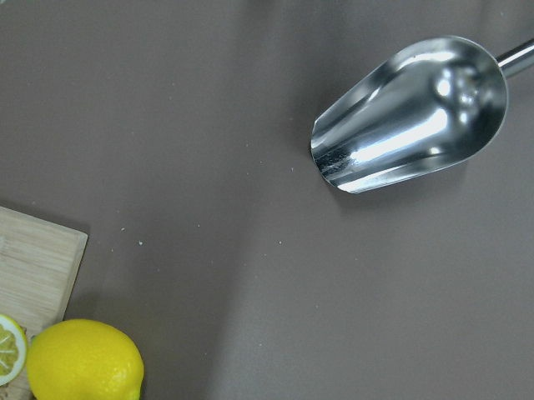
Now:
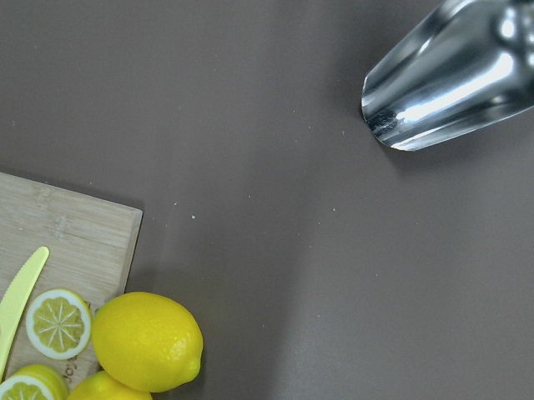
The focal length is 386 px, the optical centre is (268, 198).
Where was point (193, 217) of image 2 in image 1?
[140, 243]
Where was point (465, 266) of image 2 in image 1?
[397, 301]
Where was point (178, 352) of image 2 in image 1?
[118, 383]
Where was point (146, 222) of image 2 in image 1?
[91, 246]
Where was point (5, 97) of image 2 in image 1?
out of view
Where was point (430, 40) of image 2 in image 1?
[376, 91]
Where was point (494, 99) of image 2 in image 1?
[430, 150]
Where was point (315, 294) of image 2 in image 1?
[258, 324]
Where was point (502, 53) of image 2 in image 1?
[439, 109]
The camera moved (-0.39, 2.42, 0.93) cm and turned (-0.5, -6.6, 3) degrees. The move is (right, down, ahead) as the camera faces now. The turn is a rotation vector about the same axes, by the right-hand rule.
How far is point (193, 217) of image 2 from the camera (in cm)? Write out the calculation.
Same point in image 1: (140, 243)
Lens distortion: small
With the camera's turn undone = (140, 243) rotated by (0.5, 6.6, -3) degrees = (190, 244)
Disparity in y = 244 - 217 = 27 px
Pixels from centre = 244 - 198 = 46 px
Depth = (focal length × move down - pixels from centre × move ahead) / disparity = (386 × 2.42 - 46 × 0.93) / 27 = (934.12 - 42.78) / 27 = 891.34 / 27 = 33.0 cm
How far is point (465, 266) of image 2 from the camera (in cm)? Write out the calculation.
Same point in image 1: (397, 301)
Lens distortion: small
With the camera's turn undone = (397, 301) rotated by (0.5, 6.6, -3) degrees = (454, 294)
Disparity in y = 294 - 266 = 28 px
Pixels from centre = 294 - 198 = 96 px
Depth = (focal length × move down - pixels from centre × move ahead) / disparity = (386 × 2.42 - 96 × 0.93) / 28 = (934.12 - 89.28) / 28 = 844.84 / 28 = 30.2 cm
